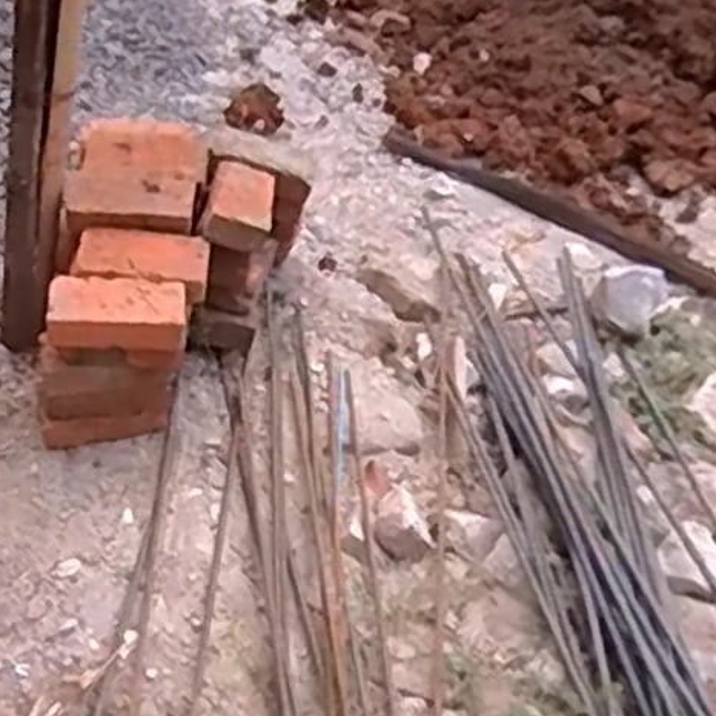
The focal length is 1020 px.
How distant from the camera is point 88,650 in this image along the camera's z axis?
3.386 ft

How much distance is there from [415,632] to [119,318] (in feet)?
1.561

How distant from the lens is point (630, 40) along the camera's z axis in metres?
2.200

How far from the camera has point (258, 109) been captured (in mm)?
1833

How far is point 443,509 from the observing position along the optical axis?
1.305 m

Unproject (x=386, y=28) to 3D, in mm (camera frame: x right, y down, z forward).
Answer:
(52, -714, 2245)

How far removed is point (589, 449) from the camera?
1.369 meters

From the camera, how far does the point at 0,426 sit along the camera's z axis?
1224 mm

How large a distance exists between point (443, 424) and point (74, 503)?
0.503 m

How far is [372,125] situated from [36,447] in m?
1.050

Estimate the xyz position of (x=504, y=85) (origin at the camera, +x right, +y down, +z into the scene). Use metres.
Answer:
(0.282, -0.550, 2.135)

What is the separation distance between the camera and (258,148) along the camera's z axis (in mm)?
1386

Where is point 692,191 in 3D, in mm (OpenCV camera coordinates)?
(584, -301, 1970)

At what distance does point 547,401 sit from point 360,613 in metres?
0.436

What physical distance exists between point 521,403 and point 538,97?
0.890 m

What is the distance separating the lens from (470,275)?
164.5cm

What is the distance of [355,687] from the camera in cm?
108.2

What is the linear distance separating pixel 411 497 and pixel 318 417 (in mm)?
153
